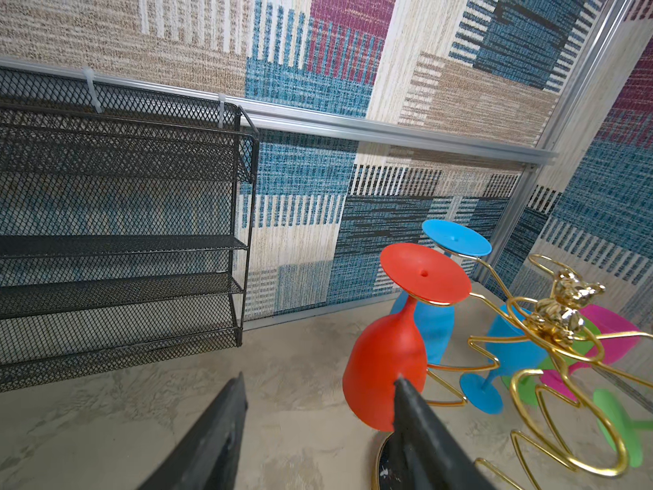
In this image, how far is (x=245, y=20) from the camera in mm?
341

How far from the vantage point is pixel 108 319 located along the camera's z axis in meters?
0.43

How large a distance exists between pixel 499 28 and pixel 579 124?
0.36 meters

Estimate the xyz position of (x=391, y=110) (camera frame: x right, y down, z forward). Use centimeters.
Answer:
(11.8, -23.3, 50.2)

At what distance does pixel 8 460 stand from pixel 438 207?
0.83 meters

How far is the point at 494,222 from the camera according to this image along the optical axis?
0.84 meters

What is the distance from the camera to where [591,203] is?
678 millimetres

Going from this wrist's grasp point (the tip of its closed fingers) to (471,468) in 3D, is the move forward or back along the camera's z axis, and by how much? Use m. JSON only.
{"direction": "back", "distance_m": 0.030}

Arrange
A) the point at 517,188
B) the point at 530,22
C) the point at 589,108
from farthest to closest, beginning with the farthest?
the point at 517,188 → the point at 589,108 → the point at 530,22

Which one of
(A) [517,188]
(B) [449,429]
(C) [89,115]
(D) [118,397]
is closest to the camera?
(C) [89,115]

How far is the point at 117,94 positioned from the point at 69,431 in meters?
0.40

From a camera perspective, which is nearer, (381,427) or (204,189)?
(381,427)

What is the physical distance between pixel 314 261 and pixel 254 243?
146 mm

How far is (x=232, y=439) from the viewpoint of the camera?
0.253 feet

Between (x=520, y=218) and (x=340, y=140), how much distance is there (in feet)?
2.12

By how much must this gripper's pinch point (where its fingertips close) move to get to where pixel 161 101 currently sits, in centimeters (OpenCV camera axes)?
(-19.1, -20.6, 21.7)

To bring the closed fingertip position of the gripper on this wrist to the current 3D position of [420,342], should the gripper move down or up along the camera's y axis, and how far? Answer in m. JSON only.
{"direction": "down", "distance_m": 0.040}

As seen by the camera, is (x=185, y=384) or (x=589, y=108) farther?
(x=589, y=108)

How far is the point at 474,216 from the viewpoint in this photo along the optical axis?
78.8cm

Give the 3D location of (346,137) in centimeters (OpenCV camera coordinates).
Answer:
(3.0, -16.0, 43.2)

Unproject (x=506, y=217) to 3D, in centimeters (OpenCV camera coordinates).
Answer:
(53.7, -7.9, 83.4)

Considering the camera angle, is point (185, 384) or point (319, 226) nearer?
point (185, 384)

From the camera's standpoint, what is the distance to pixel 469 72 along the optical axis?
0.53 meters

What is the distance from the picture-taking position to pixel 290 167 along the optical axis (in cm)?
47.7

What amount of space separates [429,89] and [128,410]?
27.38 inches

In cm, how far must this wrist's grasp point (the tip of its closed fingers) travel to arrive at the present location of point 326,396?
41.4

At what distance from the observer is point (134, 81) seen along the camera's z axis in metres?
0.30
